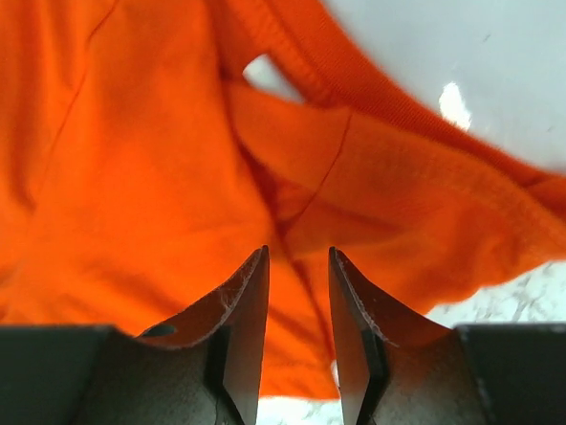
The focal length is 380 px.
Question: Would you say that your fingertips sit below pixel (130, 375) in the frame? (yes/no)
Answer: no

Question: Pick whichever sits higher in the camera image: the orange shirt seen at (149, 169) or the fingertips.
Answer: the orange shirt seen at (149, 169)

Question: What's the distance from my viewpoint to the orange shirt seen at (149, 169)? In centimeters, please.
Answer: 16.5 centimetres

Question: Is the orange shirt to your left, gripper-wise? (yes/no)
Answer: yes

